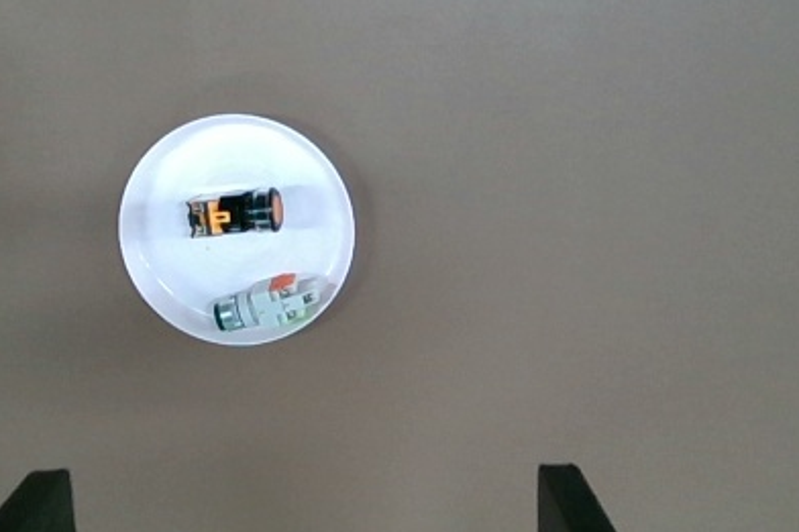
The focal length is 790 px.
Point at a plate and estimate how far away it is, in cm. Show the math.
Position in the image: (233, 151)
Endpoints: (119, 230), (353, 230)
Apparent size = 353 - 119 = 234 px
True size ≈ 18.3 cm
Distance = focal length × true size / apparent size = 790 × 18.3 / 234 = 61.8 cm
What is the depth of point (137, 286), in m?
0.619
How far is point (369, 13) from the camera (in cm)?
60.4
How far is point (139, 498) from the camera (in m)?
0.675
